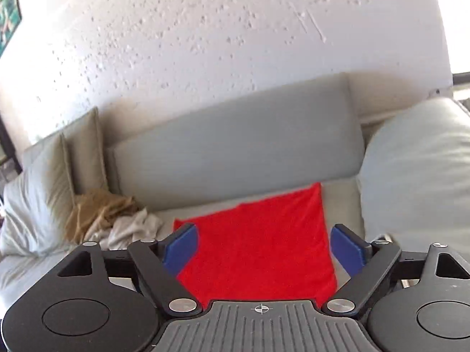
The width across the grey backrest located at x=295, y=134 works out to 0.28 meters.
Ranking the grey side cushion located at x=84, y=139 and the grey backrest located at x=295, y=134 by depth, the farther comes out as the grey side cushion.
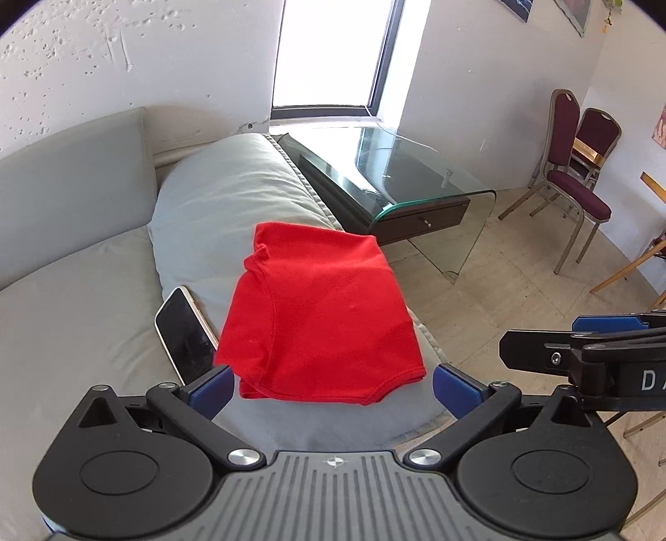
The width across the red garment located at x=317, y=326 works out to 0.21 meters.
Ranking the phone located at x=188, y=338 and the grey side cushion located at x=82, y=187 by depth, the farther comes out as the grey side cushion.
